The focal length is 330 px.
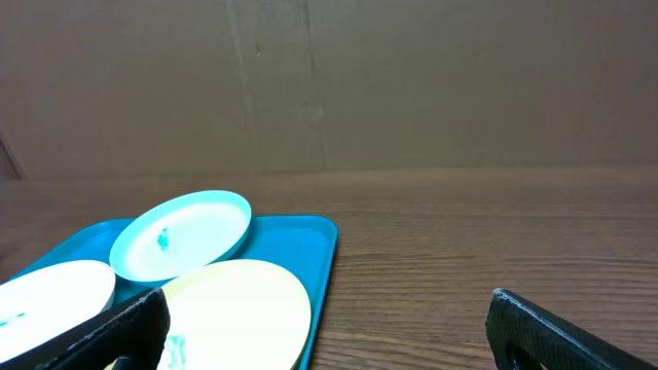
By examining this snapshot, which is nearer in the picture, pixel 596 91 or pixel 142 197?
pixel 596 91

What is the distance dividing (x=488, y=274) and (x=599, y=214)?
0.195 meters

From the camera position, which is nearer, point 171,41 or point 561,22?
point 561,22

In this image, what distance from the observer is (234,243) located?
0.418 m

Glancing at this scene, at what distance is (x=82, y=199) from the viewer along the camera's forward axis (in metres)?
0.651

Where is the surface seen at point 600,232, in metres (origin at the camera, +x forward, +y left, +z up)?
(0.385, -0.320, -0.057)

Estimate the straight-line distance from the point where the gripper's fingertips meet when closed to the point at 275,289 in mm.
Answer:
277

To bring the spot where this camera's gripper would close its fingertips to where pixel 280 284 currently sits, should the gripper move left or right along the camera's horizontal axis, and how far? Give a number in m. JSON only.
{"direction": "left", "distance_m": 0.049}

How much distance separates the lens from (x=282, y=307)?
33.3 centimetres

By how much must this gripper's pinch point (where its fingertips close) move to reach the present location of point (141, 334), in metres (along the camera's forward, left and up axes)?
(-0.013, 0.045, -0.002)

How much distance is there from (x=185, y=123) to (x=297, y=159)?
0.246m

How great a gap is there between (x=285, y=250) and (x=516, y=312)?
36.5cm

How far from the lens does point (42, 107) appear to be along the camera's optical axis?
746 millimetres

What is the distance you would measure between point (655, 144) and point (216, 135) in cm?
75.4

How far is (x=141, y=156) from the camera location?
2.450 feet

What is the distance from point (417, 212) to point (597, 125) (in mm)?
328

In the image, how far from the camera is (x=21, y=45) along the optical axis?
687 mm

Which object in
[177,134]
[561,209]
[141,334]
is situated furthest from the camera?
[177,134]

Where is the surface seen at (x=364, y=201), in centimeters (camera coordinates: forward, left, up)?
(51.5, -5.9, -2.8)

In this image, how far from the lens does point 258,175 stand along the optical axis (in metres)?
0.661

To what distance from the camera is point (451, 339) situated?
0.941 feet

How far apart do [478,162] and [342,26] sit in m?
0.330

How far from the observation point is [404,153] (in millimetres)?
611

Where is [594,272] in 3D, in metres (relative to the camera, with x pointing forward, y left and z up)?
(0.332, -0.271, -0.090)

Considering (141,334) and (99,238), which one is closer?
(141,334)

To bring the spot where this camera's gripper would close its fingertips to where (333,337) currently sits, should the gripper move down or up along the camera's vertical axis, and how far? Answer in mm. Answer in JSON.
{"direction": "down", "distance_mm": 105}

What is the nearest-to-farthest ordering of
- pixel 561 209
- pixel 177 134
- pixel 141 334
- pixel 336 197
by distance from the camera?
1. pixel 141 334
2. pixel 561 209
3. pixel 336 197
4. pixel 177 134
